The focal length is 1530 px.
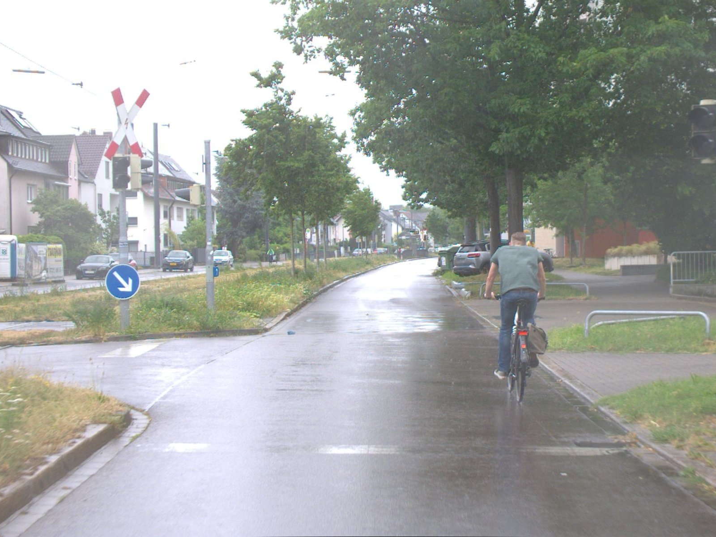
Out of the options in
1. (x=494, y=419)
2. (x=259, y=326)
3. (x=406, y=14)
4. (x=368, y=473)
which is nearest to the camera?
(x=368, y=473)

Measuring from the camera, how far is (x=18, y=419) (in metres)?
11.1

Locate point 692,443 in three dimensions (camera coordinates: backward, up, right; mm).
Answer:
(-11869, -1350, 2601)

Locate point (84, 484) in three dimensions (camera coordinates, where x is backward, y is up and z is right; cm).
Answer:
(-1006, -140, -179)

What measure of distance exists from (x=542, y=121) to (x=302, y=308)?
9931 mm

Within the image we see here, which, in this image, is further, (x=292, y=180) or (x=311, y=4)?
(x=292, y=180)

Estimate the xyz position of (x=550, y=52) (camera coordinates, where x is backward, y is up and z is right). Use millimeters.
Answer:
(-40508, 5682, 5105)

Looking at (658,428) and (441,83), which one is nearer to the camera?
(658,428)

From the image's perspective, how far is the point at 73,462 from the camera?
10.3 m

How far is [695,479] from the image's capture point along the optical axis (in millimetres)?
10352

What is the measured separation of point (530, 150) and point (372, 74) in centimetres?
733

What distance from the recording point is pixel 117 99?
26101 mm

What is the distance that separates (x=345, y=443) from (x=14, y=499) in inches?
151

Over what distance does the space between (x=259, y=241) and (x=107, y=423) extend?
47.0ft

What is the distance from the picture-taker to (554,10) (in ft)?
148

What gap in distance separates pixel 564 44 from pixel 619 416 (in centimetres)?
3571

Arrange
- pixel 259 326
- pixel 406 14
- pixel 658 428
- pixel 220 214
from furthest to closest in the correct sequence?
pixel 406 14
pixel 220 214
pixel 259 326
pixel 658 428

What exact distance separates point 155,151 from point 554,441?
13.0 metres

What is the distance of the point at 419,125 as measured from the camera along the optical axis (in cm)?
5327

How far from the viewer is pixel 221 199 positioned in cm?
3084

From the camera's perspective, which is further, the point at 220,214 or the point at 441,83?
the point at 441,83

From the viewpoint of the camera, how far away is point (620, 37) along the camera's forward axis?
4123 centimetres

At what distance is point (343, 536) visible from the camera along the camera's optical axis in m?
8.31
